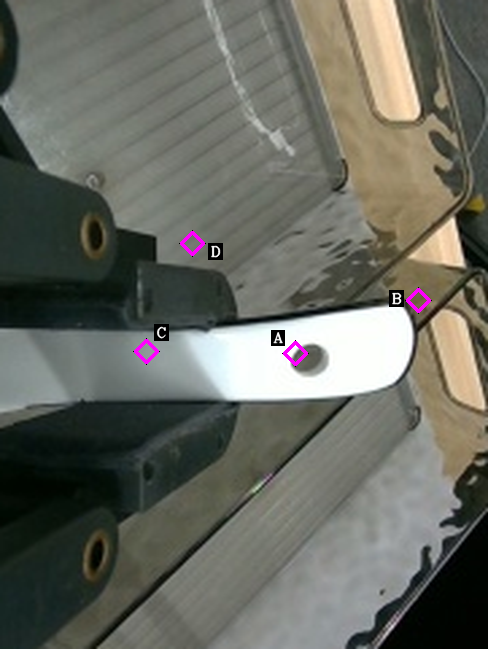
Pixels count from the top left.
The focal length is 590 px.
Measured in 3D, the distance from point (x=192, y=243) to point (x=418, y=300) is 0.11 m.
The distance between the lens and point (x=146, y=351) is 0.09 m.
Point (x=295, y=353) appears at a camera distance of 0.09 m.
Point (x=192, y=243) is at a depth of 0.27 m.
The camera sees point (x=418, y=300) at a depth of 0.28 m.
